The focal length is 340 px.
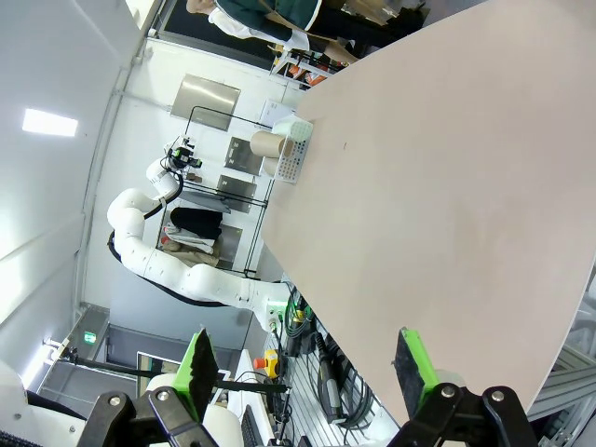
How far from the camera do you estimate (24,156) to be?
1851mm

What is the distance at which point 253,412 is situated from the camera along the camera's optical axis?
3.744ft

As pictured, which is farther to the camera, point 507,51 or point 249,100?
point 249,100

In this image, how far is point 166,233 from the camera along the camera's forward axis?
4.117 meters

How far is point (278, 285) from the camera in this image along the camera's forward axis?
1.243 meters

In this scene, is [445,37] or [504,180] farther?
[445,37]

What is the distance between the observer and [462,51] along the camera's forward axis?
1.332ft

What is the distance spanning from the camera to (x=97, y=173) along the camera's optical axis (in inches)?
140.91

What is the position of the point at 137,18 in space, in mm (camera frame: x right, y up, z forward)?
(-1935, 2606, 3125)

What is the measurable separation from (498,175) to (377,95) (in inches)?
15.41

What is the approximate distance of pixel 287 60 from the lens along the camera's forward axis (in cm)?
299.3

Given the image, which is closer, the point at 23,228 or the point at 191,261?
the point at 23,228

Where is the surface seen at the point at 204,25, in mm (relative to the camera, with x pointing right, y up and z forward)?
(-1276, 2834, 3826)

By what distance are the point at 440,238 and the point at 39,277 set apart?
336.5 cm

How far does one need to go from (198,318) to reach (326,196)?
13.776ft

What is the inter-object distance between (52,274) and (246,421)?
2847 millimetres

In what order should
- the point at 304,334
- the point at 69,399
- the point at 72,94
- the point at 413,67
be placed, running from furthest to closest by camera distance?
the point at 69,399 → the point at 72,94 → the point at 304,334 → the point at 413,67

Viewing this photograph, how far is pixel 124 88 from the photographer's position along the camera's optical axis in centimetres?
365.6

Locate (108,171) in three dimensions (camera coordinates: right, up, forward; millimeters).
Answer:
(-2432, 819, 3801)

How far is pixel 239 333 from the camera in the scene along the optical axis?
4708 millimetres

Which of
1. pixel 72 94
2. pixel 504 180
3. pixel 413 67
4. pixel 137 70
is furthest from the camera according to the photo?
pixel 137 70

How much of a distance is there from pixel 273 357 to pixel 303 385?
0.182 metres

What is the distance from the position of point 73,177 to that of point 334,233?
131.42 inches
